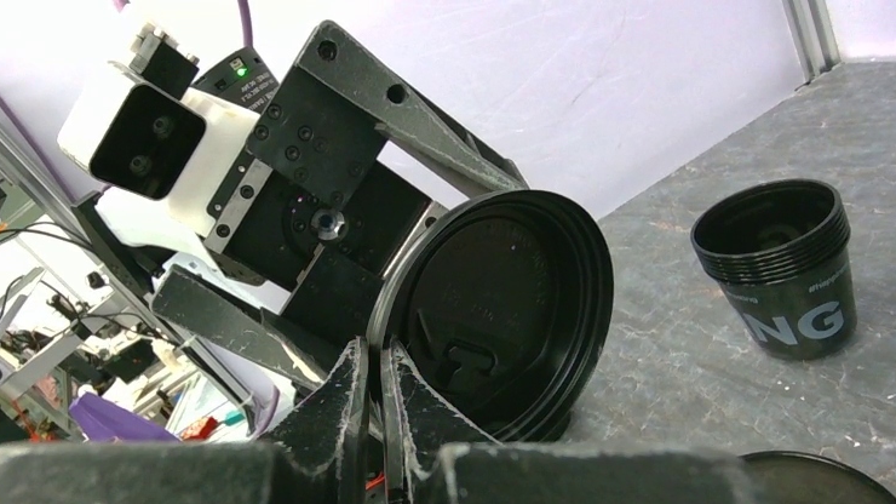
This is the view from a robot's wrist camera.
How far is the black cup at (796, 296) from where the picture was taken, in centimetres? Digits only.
35.2
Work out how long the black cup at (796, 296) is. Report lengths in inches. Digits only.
5.3
